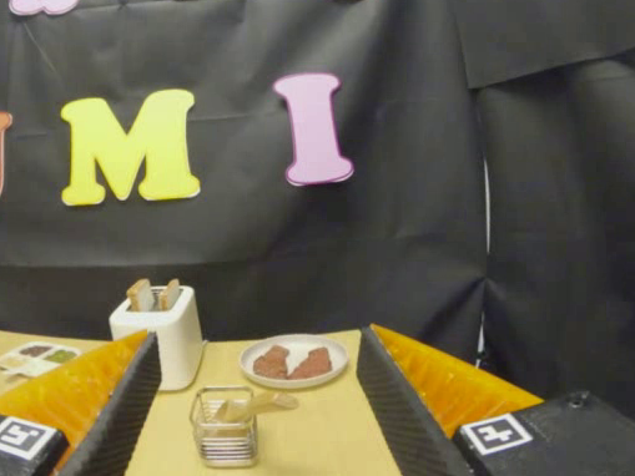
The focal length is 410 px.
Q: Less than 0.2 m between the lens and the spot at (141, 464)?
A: No
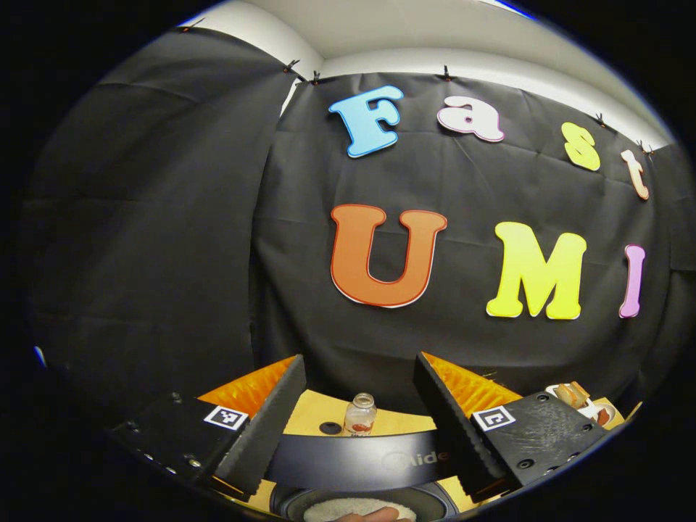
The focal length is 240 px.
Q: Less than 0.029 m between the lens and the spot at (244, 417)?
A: No
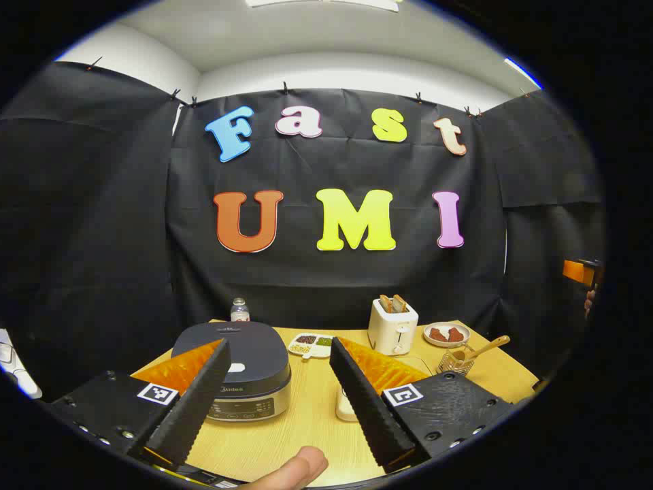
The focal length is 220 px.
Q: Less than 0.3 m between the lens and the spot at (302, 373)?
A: No
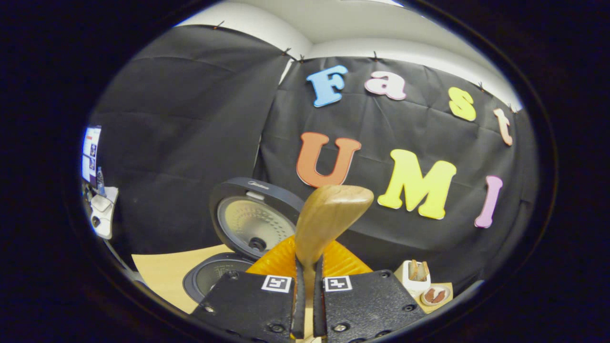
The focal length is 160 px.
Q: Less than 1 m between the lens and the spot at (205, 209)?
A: Yes
